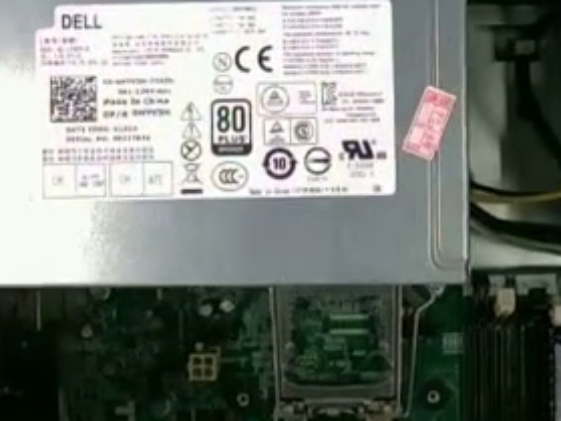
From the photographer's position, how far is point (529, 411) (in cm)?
30.2

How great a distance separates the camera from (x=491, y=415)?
306mm

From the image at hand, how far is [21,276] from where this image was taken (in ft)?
0.58

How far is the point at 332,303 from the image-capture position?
1.029 feet

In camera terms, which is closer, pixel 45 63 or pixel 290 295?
pixel 45 63

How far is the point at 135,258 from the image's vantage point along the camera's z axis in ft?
0.57

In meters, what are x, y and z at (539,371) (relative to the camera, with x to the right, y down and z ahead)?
(0.100, 0.062, 0.301)

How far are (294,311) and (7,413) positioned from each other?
116mm

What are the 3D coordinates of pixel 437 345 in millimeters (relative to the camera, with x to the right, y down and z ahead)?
(62, 53, 312)

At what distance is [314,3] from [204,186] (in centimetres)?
4.6

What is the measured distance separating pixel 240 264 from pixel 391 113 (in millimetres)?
46

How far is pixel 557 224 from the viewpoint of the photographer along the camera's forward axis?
0.32 m

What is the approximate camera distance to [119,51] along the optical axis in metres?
0.17

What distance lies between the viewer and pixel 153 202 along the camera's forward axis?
17.5 centimetres

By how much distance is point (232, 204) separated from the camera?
17.4 centimetres

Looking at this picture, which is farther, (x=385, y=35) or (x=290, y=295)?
(x=290, y=295)

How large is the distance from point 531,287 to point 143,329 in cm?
15.1

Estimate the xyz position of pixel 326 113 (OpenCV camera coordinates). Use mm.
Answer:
(10, -21, 173)

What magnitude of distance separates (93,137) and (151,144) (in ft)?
0.04

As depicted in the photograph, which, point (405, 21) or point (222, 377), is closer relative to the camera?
point (405, 21)

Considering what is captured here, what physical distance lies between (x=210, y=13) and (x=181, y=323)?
0.17m
